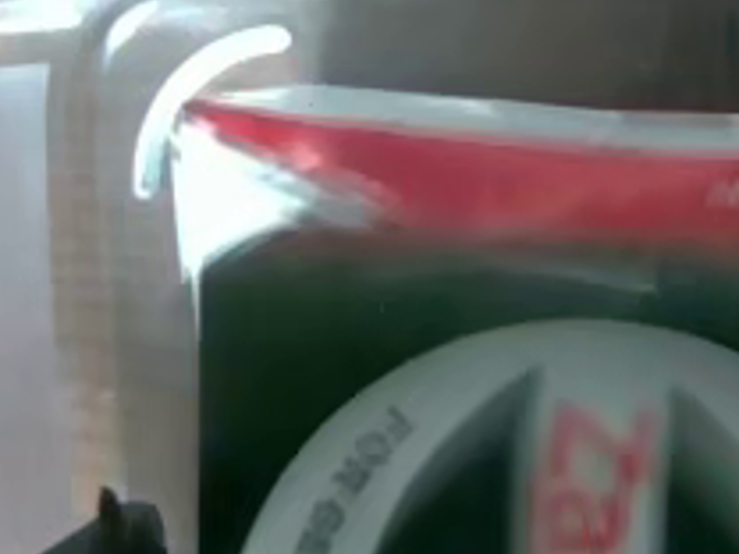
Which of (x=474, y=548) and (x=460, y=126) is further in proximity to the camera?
(x=460, y=126)

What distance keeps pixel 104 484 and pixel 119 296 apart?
2.8 cm

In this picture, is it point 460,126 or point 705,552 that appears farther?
point 460,126

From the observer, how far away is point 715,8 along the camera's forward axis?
0.434 ft

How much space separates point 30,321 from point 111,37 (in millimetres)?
40

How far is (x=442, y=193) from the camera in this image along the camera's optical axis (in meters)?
0.106

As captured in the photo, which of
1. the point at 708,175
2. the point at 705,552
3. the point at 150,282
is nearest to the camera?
the point at 705,552

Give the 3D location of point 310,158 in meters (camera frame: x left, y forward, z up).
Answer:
(0.005, 0.110, 0.011)

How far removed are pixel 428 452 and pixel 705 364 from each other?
2.0cm

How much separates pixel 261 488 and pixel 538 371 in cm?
2.2

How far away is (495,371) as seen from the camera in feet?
0.258

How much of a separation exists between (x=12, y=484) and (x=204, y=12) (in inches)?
2.64

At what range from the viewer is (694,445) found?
0.244 ft

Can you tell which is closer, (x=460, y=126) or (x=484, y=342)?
(x=484, y=342)

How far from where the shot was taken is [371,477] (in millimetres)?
82

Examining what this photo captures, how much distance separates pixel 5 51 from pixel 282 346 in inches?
3.92

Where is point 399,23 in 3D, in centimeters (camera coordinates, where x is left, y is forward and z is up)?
(-0.4, 14.6, 3.2)

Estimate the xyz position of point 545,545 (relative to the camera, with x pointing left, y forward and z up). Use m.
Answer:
(-0.012, 0.079, -0.018)

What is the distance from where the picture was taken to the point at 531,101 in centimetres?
14.2

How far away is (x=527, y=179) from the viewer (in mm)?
103

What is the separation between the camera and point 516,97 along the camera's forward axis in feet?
0.469

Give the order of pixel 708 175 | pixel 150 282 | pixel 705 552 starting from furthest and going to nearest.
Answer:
pixel 150 282 → pixel 708 175 → pixel 705 552

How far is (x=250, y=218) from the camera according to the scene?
0.113 meters
